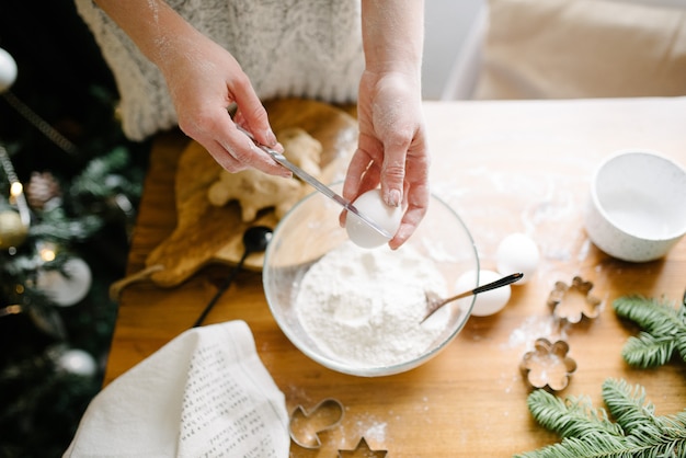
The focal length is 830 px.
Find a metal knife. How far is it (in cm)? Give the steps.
Pixel: (317, 184)
Edge pixels: (236, 126), (391, 238)
Size in the image = sqrt((391 - 236)^2 + (238 - 126)^2) = 191 px
Physical size ≈ 17.7 cm
Depth = focal length * physical size / size in the image = 830 * 17.7 / 191 = 76.9 cm
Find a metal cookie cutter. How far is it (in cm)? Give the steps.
Pixel: (315, 422)
Edge pixels: (290, 438), (341, 403)
Size in the image = sqrt((341 - 290)^2 + (438 - 403)^2) = 62 px
Physical size ≈ 6.0 cm
Depth = focal length * physical size / size in the image = 830 * 6.0 / 62 = 80.3 cm
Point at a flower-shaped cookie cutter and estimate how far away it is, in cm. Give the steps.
Pixel: (548, 365)
Edge pixels: (519, 365), (575, 364)
Size in the image = sqrt((575 - 519)^2 + (365 - 364)^2) = 56 px
Physical size ≈ 5.6 cm
Depth = focal length * physical size / size in the image = 830 * 5.6 / 56 = 83.0 cm
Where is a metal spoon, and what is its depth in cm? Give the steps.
Pixel: (487, 287)
Edge pixels: (426, 307), (523, 274)
Size in the image = sqrt((523 - 426)^2 + (307 - 274)^2) = 102 px
Physical size ≈ 10.3 cm
Depth = focal length * physical size / size in the image = 830 * 10.3 / 102 = 83.8 cm
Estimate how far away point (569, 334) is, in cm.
84.7
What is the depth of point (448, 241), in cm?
89.2
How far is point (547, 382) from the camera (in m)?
0.81
